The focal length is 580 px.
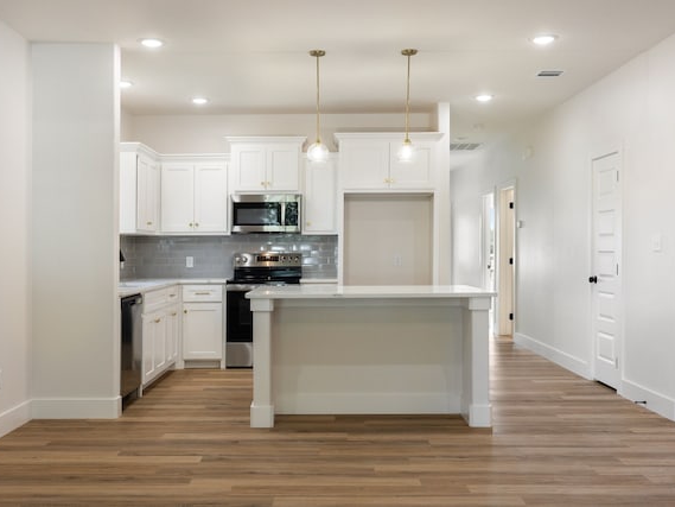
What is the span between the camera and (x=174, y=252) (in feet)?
21.5

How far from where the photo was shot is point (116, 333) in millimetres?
4223

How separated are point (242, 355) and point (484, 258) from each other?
4660 millimetres

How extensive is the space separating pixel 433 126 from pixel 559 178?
143 centimetres

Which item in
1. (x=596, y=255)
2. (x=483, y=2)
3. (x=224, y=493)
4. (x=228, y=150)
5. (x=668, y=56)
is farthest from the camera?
(x=228, y=150)

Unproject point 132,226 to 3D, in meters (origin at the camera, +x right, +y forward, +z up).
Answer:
(-1.96, 5.49, 0.26)

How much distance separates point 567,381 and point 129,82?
4.84m

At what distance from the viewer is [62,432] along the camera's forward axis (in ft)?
12.6

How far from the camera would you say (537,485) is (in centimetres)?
298

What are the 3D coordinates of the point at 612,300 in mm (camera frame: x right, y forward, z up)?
(2378, 5067, -410)

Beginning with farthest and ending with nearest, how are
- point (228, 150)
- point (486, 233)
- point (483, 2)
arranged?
point (486, 233)
point (228, 150)
point (483, 2)

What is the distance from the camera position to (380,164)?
598cm

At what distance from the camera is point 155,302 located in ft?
16.8

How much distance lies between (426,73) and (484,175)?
426cm

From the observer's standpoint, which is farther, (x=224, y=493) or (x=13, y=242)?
(x=13, y=242)

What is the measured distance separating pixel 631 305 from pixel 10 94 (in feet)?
16.0

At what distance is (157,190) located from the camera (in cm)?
616

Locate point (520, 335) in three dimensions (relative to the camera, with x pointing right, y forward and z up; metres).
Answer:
(2.32, 7.43, -1.04)

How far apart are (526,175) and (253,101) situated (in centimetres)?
347

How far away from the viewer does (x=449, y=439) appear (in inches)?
145

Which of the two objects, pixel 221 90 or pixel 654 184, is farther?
pixel 221 90

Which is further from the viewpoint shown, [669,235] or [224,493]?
[669,235]

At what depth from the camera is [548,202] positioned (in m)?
6.45
